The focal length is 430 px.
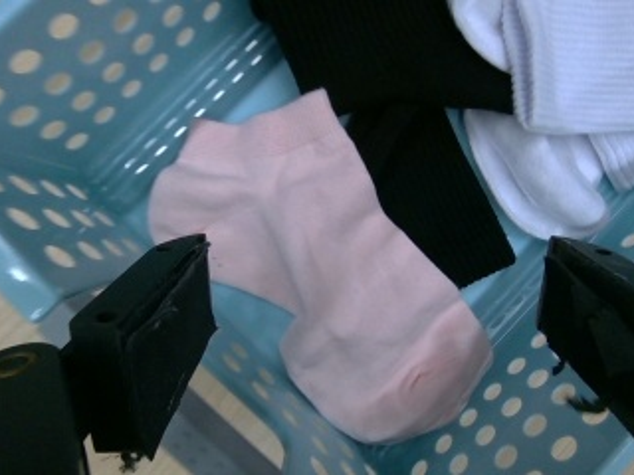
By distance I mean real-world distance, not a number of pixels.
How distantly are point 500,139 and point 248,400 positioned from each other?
0.490 ft

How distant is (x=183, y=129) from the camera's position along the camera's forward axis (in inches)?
7.70

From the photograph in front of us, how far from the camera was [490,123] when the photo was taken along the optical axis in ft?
0.612

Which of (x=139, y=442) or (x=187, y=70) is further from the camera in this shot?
(x=187, y=70)

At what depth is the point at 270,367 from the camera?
0.189 m

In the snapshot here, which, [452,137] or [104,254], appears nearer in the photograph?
[104,254]

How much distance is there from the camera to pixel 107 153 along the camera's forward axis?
19.2 centimetres

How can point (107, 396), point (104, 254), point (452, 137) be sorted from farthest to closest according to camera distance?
point (452, 137) > point (104, 254) > point (107, 396)

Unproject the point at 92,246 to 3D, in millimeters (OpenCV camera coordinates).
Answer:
(-76, 3, 149)

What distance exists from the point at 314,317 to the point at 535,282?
110 millimetres

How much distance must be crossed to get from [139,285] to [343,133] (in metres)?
0.119

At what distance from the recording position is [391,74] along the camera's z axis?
173mm

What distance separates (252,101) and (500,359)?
16.2 cm

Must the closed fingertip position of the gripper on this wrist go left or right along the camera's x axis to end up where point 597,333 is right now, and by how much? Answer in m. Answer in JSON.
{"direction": "right", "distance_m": 0.037}

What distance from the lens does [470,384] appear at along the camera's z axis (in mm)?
184

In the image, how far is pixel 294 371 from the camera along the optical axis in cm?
18.6

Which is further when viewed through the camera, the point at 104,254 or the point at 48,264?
the point at 104,254

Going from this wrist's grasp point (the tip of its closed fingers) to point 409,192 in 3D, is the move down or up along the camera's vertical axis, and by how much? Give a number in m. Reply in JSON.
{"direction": "up", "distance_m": 0.028}

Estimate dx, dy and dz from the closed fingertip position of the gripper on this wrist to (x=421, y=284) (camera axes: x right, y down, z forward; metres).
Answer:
(0.029, 0.012, 0.067)

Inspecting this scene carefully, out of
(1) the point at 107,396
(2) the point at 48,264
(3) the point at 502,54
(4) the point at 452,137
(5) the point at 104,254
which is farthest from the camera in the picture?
(4) the point at 452,137

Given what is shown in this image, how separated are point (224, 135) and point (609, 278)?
0.156 m

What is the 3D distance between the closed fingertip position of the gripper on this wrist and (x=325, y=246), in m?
0.065

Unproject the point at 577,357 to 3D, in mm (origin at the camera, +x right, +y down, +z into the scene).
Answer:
(53, 24, 84)

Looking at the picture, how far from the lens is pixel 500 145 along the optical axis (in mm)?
187

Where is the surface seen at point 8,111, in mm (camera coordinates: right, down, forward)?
(-96, -39, 138)

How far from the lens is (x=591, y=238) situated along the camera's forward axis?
0.643 feet

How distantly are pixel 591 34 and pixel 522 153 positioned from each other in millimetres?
54
